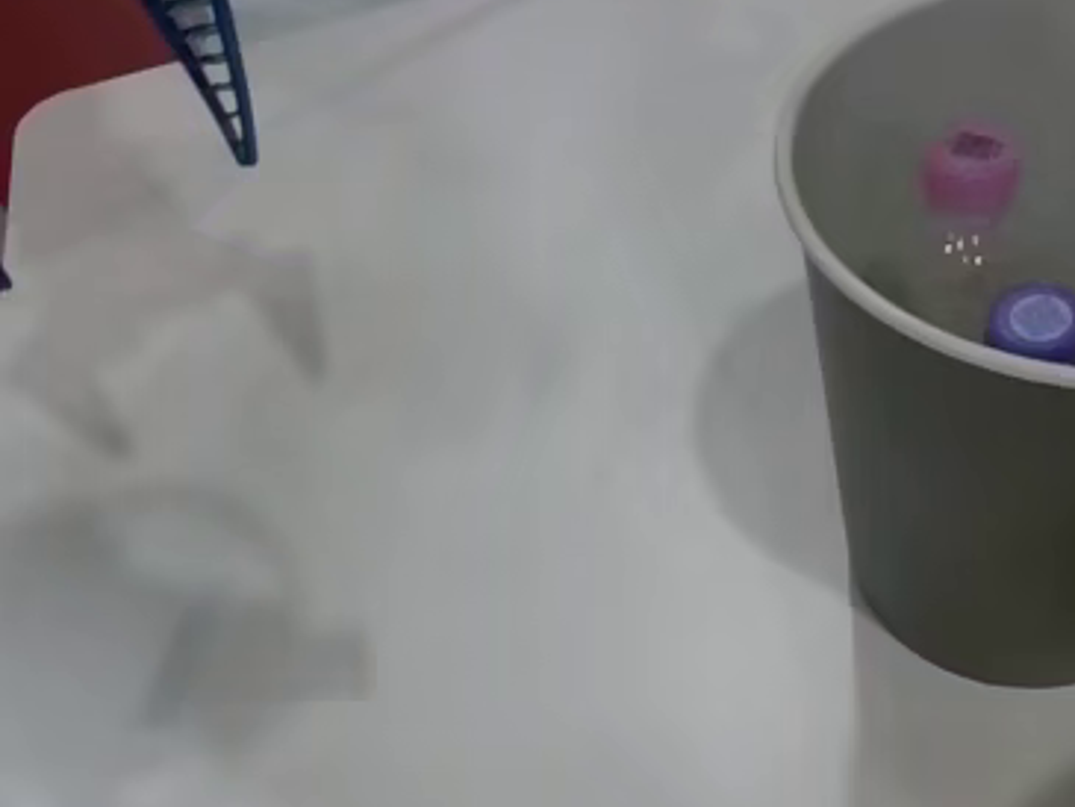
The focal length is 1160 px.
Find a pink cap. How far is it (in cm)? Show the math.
Pixel: (970, 169)
Edge pixels: (926, 162), (1016, 178)
Span in pixels = √((1016 − 926)² + (178 − 162)²) = 91 px
Physical span ≈ 3.6 cm
Distance = focal length × physical span / span in pixels = 1160 × 3.6 / 91 = 45.9 cm
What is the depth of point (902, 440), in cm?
37.9
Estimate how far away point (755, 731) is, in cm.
50.8
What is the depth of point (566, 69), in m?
0.803
